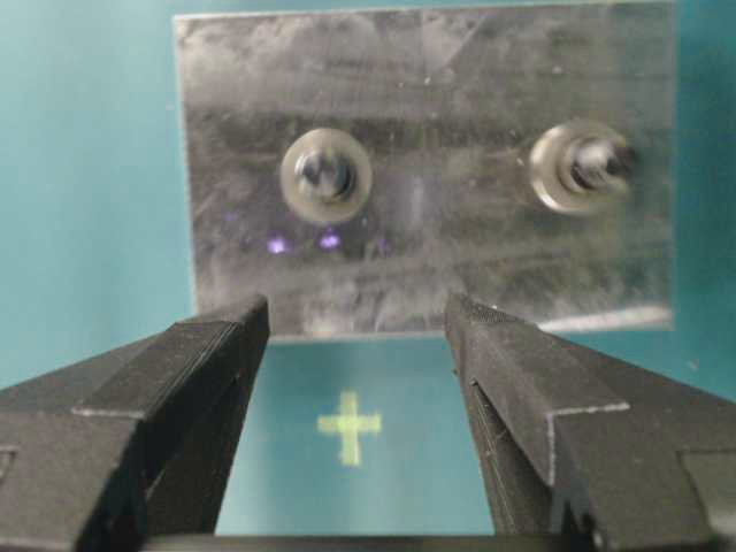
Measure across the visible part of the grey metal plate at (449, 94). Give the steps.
Physical size ≈ 14.5 cm
Edge pixels: (190, 179), (670, 163)
Apparent size = √((670 − 190)² + (179 − 163)²) = 480 px
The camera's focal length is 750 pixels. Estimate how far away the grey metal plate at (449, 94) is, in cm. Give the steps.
Distance from the camera = focal length × physical size / apparent size = 750 × 14.5 / 480 = 22.7 cm
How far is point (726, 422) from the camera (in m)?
0.08
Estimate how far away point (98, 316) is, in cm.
25.6
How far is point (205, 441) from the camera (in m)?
0.13
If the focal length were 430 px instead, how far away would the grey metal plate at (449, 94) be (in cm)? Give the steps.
Distance from the camera = focal length × physical size / apparent size = 430 × 14.5 / 480 = 13.0 cm
